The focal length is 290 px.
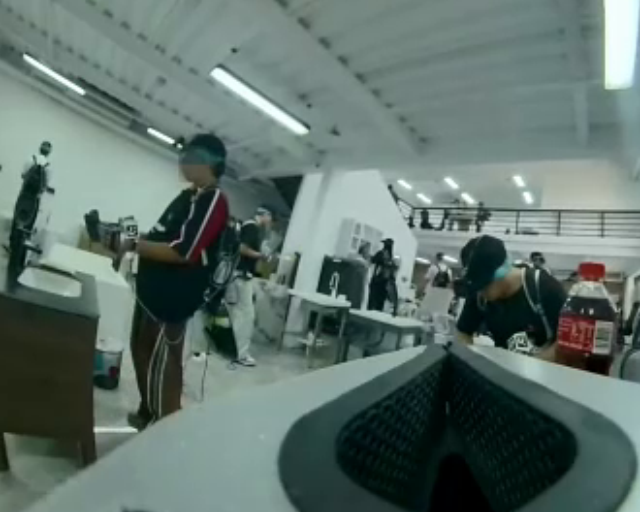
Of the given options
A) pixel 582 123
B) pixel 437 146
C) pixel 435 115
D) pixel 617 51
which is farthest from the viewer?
pixel 437 146

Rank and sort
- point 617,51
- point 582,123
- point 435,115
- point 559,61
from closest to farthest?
point 617,51 → point 559,61 → point 582,123 → point 435,115

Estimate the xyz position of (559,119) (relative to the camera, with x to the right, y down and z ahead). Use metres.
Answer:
(2.044, -1.185, 1.789)

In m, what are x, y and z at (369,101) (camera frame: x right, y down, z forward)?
(0.391, -1.435, 2.496)

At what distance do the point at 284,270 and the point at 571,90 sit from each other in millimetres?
4083

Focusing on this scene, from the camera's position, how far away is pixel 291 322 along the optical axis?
3.865 meters

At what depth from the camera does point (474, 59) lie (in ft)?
5.263

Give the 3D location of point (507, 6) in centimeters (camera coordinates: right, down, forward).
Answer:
(98.1, -146.6, 107.5)

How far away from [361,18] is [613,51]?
166.1cm

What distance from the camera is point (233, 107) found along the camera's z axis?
3.663m

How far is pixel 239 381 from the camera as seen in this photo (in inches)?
109.12

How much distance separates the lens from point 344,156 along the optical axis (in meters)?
3.985

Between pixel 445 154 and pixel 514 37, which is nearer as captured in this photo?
pixel 514 37

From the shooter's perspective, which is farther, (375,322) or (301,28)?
(375,322)

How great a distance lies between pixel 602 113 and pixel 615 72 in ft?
3.274

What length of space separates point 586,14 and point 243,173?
537.0 centimetres

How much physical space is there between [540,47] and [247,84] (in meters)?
2.471

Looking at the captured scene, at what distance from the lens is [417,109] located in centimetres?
251.6

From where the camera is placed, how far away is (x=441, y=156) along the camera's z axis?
2.893 meters

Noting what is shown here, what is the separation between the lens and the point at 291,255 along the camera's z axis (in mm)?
4411

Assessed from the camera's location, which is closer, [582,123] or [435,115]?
[582,123]

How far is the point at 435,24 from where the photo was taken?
4.764 feet

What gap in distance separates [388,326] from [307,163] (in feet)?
8.901
